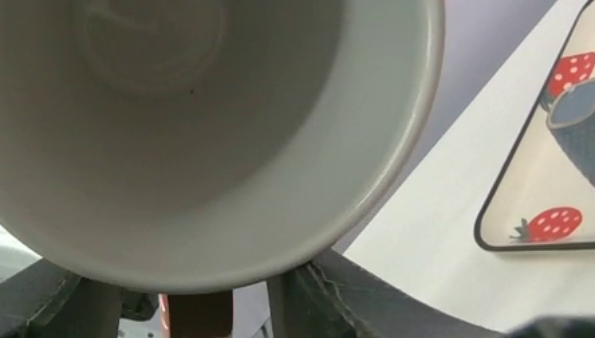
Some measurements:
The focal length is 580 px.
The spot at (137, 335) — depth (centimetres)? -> Somewhere near 49.4 cm.
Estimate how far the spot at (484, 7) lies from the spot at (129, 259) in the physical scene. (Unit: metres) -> Roughly 0.821 m in a straight line.
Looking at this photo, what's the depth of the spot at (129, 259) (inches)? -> Estimated at 3.4 in.
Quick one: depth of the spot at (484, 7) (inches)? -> Around 32.5 in.
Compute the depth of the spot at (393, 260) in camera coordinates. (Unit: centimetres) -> Maybe 67.9 cm.
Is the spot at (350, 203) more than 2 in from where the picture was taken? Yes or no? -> yes
